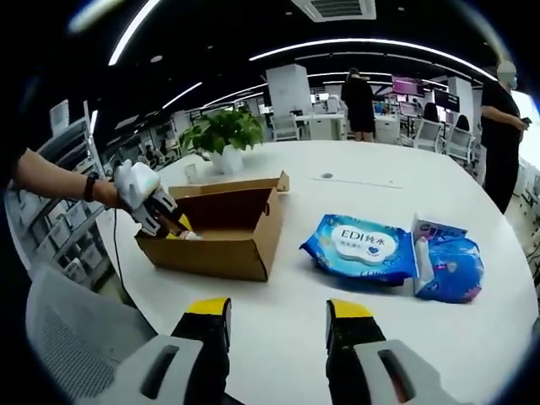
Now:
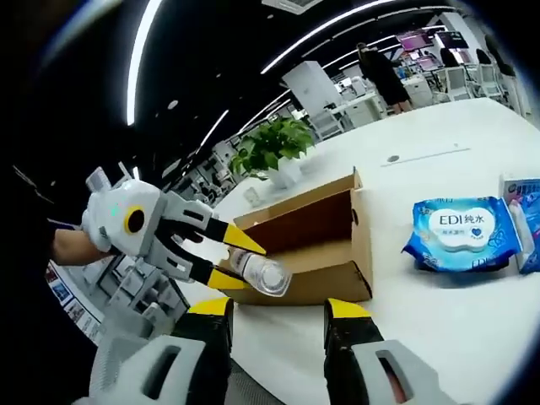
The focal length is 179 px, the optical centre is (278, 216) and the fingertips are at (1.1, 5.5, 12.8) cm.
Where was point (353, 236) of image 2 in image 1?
[259, 223]
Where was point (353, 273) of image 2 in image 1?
[251, 252]
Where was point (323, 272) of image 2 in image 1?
[225, 245]
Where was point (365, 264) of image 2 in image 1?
[266, 249]
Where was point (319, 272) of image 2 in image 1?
[222, 244]
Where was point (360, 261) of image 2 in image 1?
[261, 244]
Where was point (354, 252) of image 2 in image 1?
[256, 235]
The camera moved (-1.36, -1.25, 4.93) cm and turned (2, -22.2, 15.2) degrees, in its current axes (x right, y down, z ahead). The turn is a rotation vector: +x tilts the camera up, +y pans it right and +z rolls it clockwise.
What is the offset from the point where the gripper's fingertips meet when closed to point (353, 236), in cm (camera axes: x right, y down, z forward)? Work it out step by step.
In image 1: (259, 223)
Lens distortion: too large to triangulate
Depth by eye: about 19.2 cm
Right of the camera: about 8.7 cm
Down from the camera: about 2.3 cm
From the fingertips = (right, down, depth) - fingertips = (8.7, 2.3, 19.2) - (1.1, 5.5, 12.8) = (7.6, -3.2, 6.4) cm
Between the fingers? no
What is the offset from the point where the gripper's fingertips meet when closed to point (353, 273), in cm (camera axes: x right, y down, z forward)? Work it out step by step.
In image 1: (251, 252)
Lens distortion: too large to triangulate
Depth by eye: about 17.7 cm
Right of the camera: about 8.2 cm
Down from the camera: about 6.2 cm
From the fingertips = (right, down, depth) - fingertips = (8.2, 6.2, 17.7) - (1.1, 5.5, 12.8) = (7.1, 0.7, 4.9) cm
Between the fingers? no
